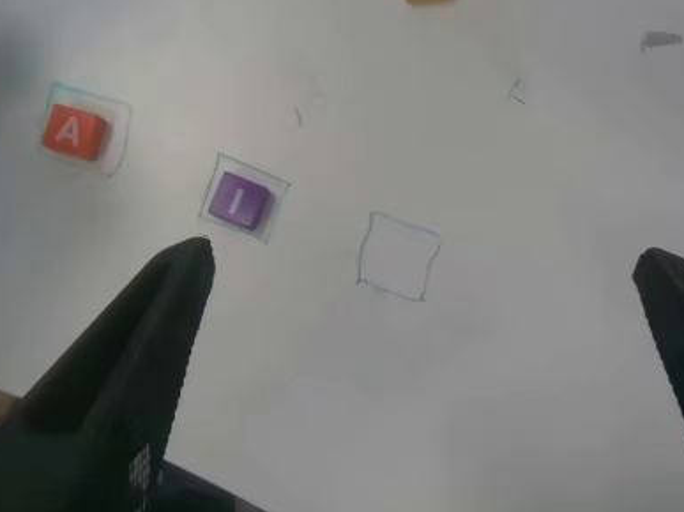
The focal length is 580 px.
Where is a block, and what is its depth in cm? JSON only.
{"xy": [75, 133], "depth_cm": 37.1}
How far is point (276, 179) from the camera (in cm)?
38.7
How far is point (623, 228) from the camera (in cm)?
38.9
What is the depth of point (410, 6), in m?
0.39
